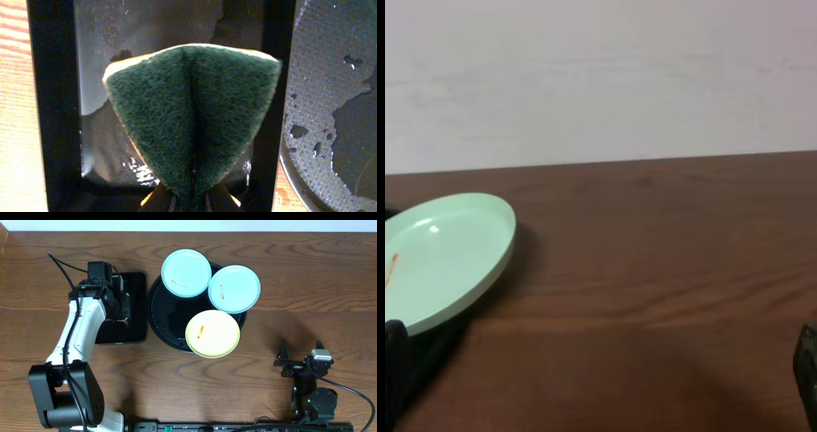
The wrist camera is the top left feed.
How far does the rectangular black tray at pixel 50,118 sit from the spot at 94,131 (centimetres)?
Roughly 4.2 centimetres.

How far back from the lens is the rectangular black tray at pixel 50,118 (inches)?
Its depth is about 6.1 inches.

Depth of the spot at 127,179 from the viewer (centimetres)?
Roughly 19.7 centimetres from the viewpoint.

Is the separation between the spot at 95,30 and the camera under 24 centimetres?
yes

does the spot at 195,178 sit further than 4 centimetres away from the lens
yes

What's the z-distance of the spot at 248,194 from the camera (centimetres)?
19.9 centimetres.

